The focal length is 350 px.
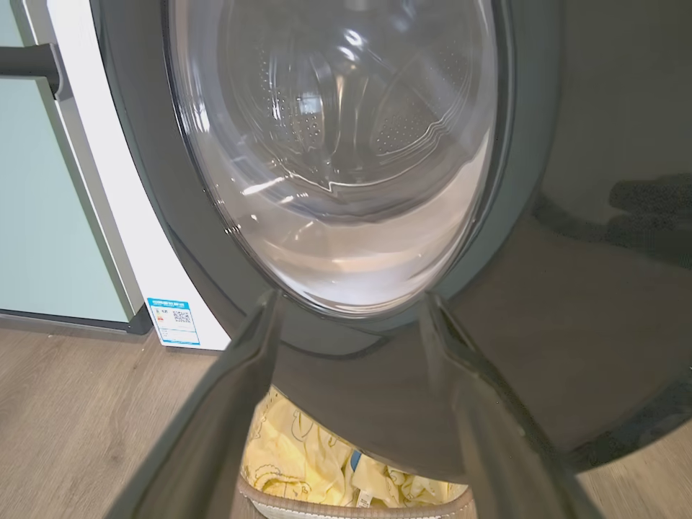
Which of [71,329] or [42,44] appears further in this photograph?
[71,329]

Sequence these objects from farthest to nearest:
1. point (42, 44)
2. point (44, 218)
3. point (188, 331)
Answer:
point (188, 331), point (44, 218), point (42, 44)

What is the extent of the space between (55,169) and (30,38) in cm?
14.8

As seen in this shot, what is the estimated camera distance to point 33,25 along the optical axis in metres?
0.34

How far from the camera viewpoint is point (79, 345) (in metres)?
0.68

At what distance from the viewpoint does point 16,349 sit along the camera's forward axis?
66.3 cm

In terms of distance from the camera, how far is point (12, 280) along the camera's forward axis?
0.56 m

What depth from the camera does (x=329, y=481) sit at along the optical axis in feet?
1.46

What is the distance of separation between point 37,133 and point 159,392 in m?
0.43

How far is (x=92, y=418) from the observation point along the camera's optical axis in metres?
0.57

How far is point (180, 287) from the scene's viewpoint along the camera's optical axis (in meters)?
0.55

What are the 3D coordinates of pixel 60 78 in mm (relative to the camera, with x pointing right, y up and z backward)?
(-306, 195, -369)

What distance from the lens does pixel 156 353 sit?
2.203 ft

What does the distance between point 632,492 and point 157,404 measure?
0.77 metres

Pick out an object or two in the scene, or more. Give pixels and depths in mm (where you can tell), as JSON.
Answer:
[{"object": "blue-edged sticker", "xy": [173, 321], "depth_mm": 603}, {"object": "glass bowl", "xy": [342, 158]}]

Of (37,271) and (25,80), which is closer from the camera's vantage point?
(25,80)

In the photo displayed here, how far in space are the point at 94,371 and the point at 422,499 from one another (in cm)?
58.9

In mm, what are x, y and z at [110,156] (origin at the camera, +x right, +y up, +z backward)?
(-279, 122, -418)
